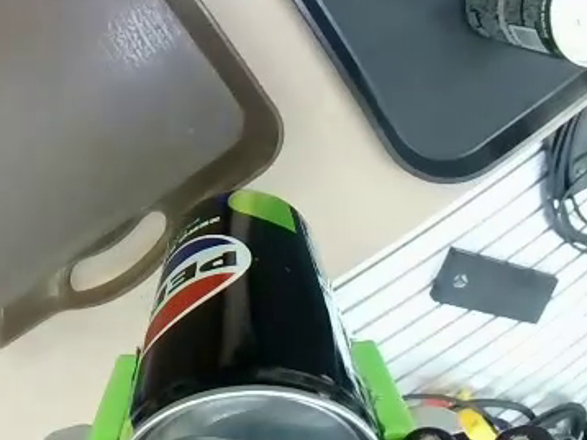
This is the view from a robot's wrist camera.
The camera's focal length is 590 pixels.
[request] For this image, determine the depth of the can near (x=243, y=339). Measure in millimeters. Reply in plain English.
[reply] Looks like 118 mm.
[request] i need the depth for the point at (x=172, y=301)
Measure in millimeters. Reply in plain English.
[reply] About 143 mm from the camera.
[request] Of the point at (x=148, y=260) and the point at (x=582, y=128), which is a longer way from the camera? Reply in plain English.
[reply] I think the point at (x=582, y=128).
